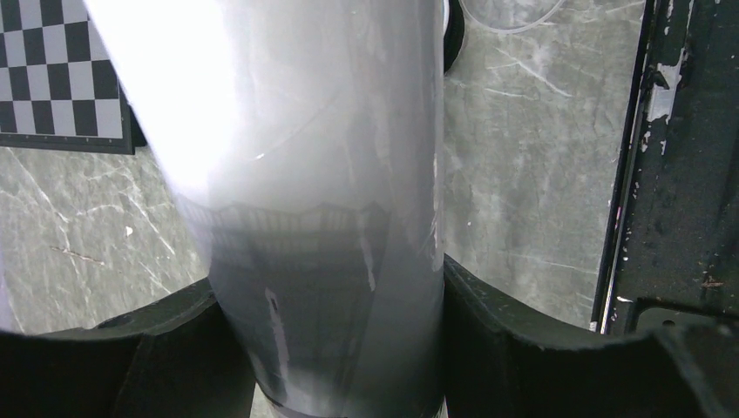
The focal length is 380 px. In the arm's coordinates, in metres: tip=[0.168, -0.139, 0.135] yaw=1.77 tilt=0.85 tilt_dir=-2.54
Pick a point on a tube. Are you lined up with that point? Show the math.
Tube: at (283, 91)
Going straight down, the gripper lands at: (435, 216)
Offset right in the picture ≈ 0.032 m (as if seen from straight overhead; perspective puts the point's pixel left of the landing spot)
Offset up in the picture ≈ 0.046 m
Picture right, in the arm's axes = (cos(yaw), sin(yaw)) = (cos(1.77), sin(1.77)) = (-0.198, 0.980)
Picture up, in the arm's axes = (-sin(yaw), cos(yaw)) = (-0.980, -0.198)
Move = offset right × picture right + offset up × picture up = 0.032 × (-0.198, 0.980) + 0.046 × (-0.980, -0.198) = (-0.051, 0.022) m
Target = tip + move = (0.168, -0.139) + (-0.051, 0.022) = (0.117, -0.117) m
Distance to move = √((-0.051)² + 0.022²) = 0.056 m
Lined up (within 0.02 m)? 0.056 ≥ 0.02, so no
